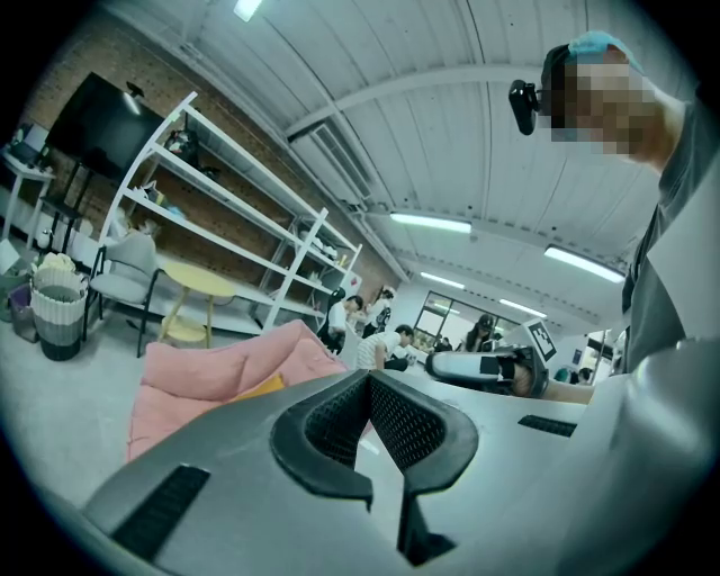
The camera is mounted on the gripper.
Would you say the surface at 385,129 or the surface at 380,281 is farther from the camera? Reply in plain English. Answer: Farther: the surface at 380,281
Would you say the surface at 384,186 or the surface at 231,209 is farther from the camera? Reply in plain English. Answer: Farther: the surface at 384,186
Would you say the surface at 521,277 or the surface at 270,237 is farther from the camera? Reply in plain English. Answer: Farther: the surface at 521,277
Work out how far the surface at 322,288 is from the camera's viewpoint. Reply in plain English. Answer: It's 8.6 ft away.
